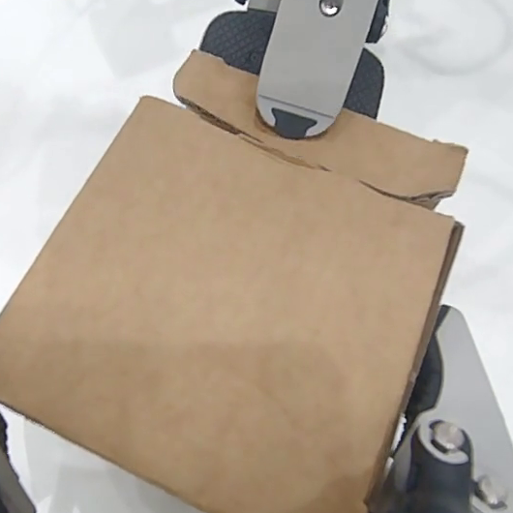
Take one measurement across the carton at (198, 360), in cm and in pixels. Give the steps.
Physical size ≈ 8.9 cm
Edges: (153, 483), (281, 138)
Size in the image = √((281 − 153)² + (483 − 138)²) = 368 px
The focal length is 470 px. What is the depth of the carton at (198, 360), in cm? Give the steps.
Distance = focal length × physical size ÷ size in the image = 470 × 8.9 ÷ 368 = 11.4 cm
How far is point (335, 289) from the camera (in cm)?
10.5
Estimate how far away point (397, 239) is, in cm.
11.0
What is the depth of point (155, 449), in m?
0.091
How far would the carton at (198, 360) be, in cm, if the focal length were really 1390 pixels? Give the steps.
Distance = focal length × physical size ÷ size in the image = 1390 × 8.9 ÷ 368 = 33.6 cm
